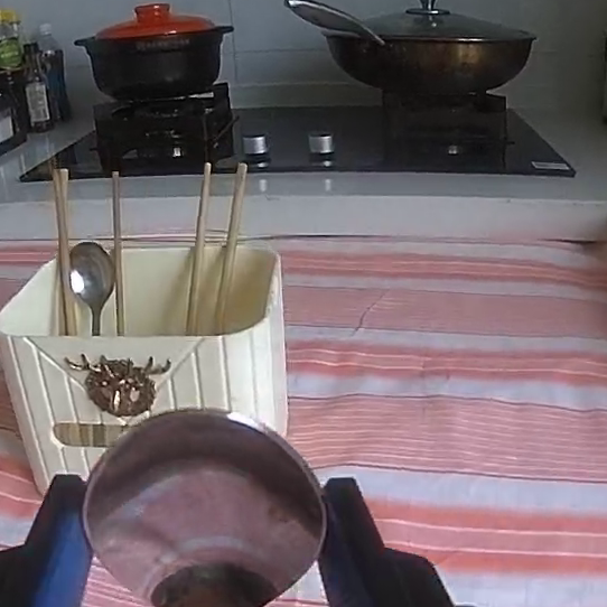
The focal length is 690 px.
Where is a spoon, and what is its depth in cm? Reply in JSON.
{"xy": [203, 513], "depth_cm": 11.3}
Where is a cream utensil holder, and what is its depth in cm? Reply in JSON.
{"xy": [78, 392], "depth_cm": 38.4}
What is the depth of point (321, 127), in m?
1.067
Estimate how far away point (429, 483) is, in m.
0.404
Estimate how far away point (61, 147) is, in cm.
114.2
